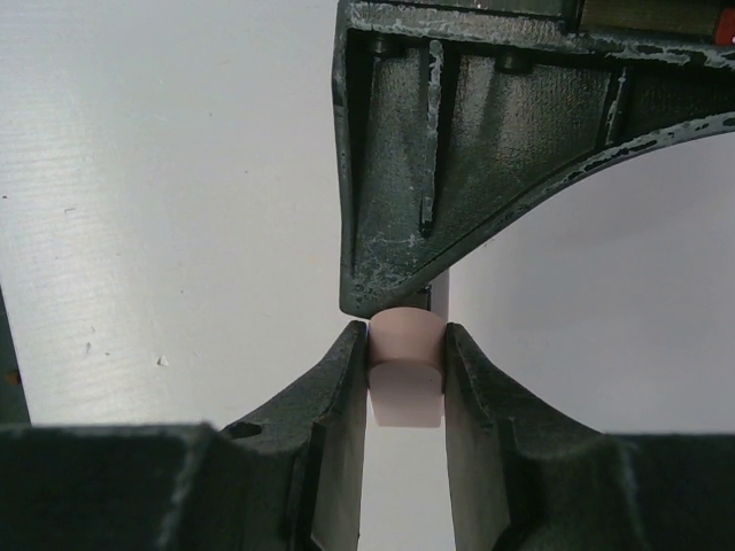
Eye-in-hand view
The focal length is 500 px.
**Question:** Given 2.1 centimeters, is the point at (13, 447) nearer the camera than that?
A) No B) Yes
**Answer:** A)

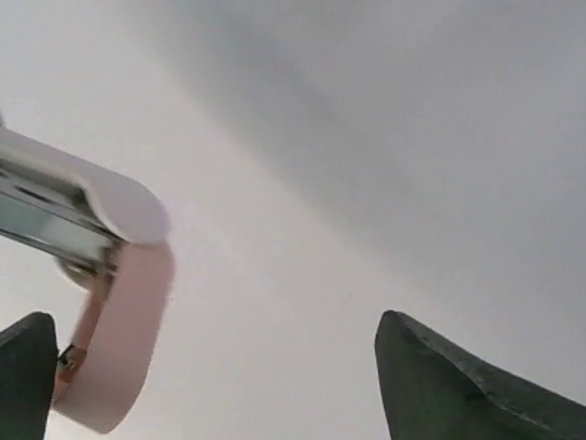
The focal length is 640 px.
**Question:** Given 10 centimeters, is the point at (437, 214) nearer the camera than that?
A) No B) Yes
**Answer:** A)

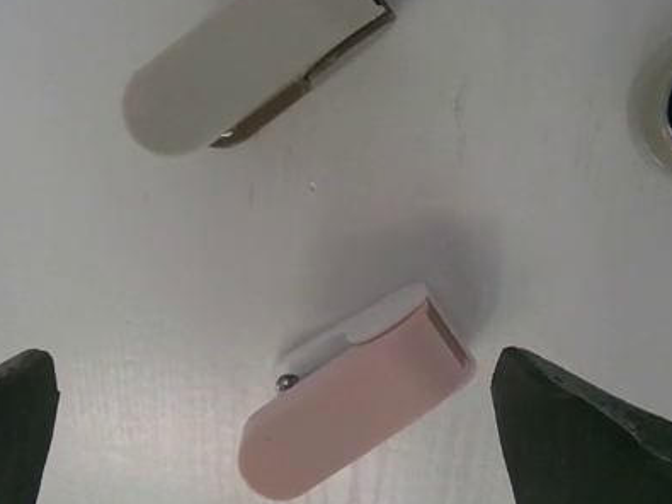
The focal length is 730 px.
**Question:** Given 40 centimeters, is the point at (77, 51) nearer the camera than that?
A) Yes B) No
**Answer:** A)

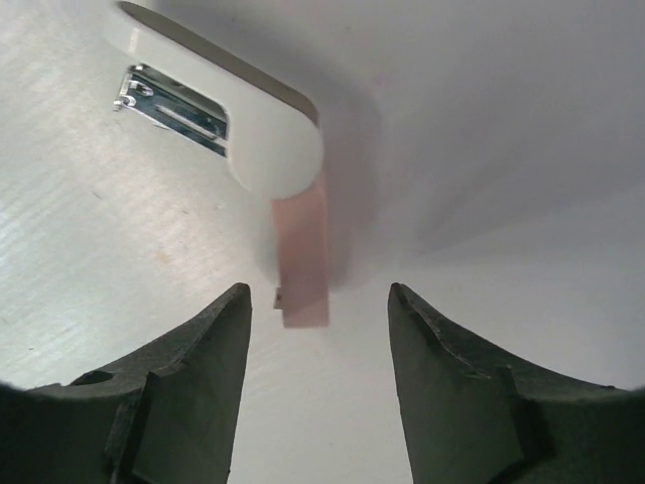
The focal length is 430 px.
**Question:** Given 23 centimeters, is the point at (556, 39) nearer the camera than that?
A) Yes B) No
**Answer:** A)

